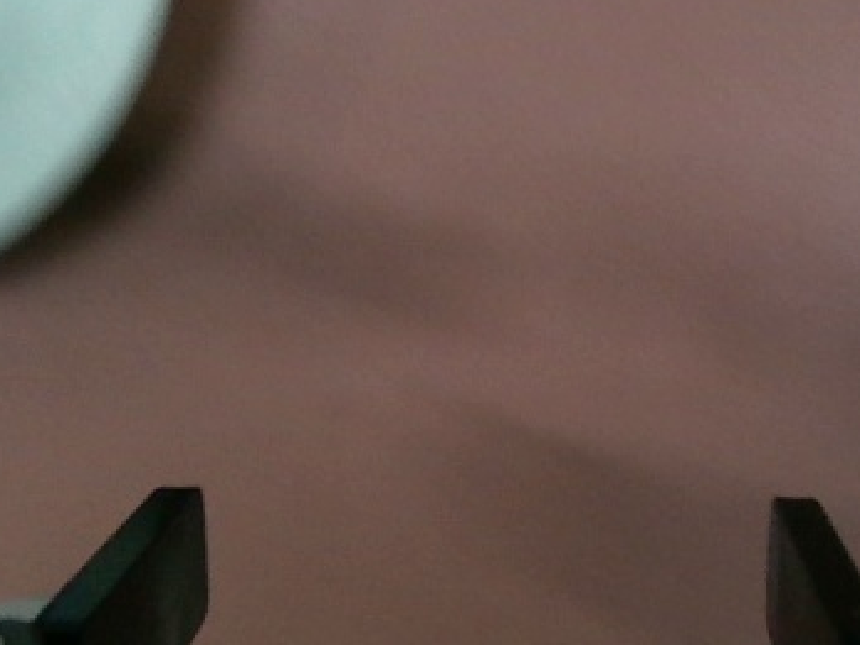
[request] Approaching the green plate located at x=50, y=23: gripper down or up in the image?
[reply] up
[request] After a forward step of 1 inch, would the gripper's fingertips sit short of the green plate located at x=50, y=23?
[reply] yes
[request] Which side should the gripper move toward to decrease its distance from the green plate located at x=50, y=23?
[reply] left
